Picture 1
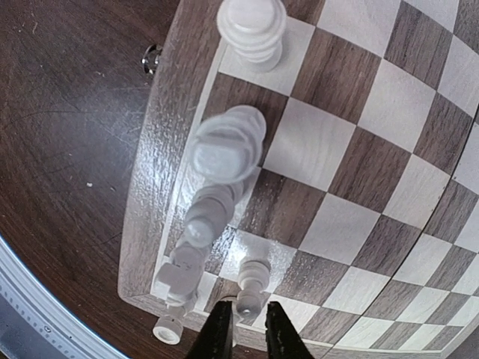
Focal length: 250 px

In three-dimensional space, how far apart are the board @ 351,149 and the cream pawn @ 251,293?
0.07 m
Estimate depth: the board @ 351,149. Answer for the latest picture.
0.10 m
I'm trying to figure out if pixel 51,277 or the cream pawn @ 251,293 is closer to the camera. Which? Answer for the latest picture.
the cream pawn @ 251,293
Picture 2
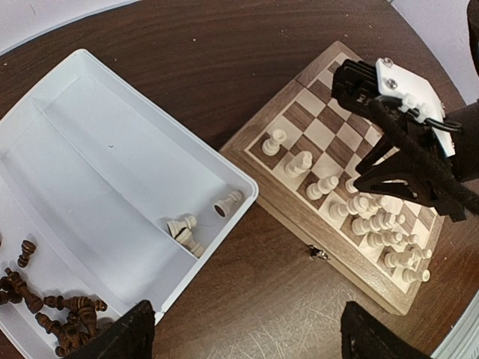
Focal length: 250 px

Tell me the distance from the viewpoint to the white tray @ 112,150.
0.24 m
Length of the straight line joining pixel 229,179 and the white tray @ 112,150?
0.13 m
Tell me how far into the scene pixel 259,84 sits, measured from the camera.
0.30 m
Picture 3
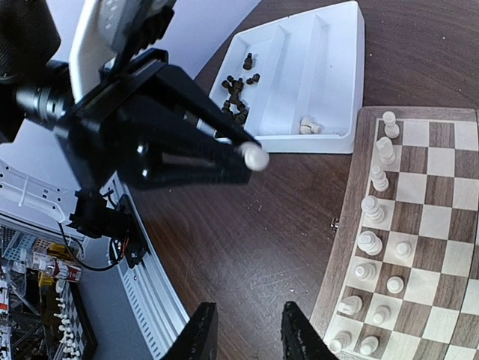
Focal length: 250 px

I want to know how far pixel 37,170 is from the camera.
0.52 m
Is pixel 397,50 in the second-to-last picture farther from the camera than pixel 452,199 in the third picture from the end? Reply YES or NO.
YES
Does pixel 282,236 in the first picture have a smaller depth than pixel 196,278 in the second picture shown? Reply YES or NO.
YES
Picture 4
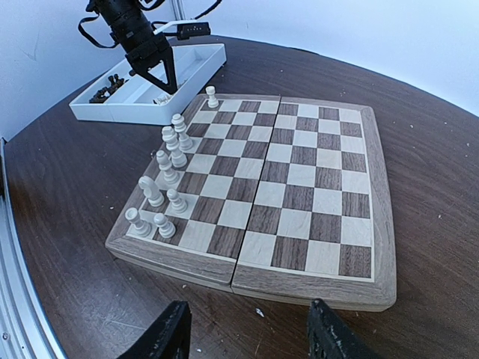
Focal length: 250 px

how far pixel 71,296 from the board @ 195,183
0.20 m
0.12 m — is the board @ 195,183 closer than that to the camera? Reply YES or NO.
NO
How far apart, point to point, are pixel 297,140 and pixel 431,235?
0.20 m
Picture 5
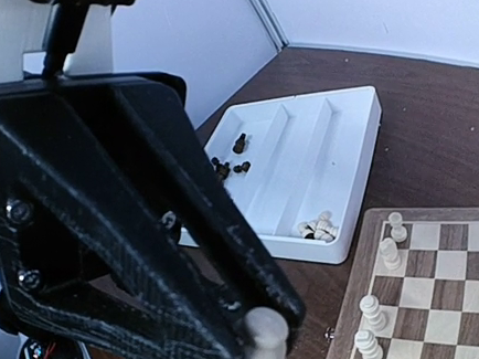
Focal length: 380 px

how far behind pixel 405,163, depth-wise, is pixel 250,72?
0.42 m
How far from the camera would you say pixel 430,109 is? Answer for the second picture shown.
0.14 m
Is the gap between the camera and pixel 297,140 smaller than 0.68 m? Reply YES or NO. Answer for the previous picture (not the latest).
YES
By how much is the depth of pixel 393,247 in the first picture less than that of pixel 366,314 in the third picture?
0.09 m
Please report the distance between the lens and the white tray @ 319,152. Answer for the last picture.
0.53 m
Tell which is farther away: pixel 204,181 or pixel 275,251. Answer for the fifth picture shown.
pixel 275,251
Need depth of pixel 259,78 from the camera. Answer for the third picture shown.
0.44 m
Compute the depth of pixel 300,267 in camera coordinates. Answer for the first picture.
0.12 m
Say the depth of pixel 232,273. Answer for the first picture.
0.12 m
